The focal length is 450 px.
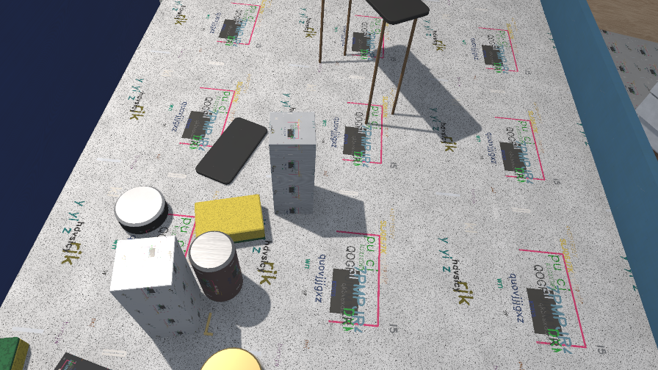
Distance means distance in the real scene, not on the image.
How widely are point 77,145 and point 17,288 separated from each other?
2.313ft

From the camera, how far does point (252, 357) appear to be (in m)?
0.533

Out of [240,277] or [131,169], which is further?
[131,169]

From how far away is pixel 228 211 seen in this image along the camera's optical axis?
0.775 metres

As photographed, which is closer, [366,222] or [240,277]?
[240,277]

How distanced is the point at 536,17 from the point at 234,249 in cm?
107.7

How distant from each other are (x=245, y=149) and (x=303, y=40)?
14.98 inches

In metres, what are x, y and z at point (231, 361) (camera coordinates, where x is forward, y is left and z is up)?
(0.529, 0.115, -0.209)

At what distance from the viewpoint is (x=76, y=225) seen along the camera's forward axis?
785 mm

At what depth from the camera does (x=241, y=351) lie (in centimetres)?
53.7

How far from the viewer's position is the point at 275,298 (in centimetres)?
72.8

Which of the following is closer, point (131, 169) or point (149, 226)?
point (149, 226)

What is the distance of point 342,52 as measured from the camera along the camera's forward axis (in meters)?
1.101

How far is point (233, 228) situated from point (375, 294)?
26.2 centimetres

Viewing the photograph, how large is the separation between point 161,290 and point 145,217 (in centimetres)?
25.3

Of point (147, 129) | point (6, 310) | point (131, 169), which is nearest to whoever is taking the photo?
point (6, 310)

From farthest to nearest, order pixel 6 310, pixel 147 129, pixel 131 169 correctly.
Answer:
pixel 147 129, pixel 131 169, pixel 6 310

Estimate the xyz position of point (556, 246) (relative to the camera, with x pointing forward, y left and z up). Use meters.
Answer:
(0.815, -0.415, -0.112)

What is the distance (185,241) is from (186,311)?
191 mm

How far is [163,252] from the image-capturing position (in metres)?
0.561

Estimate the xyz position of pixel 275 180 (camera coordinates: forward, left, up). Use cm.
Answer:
(73.3, 8.7, 0.8)

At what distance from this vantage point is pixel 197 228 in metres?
0.753

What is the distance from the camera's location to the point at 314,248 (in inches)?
30.90
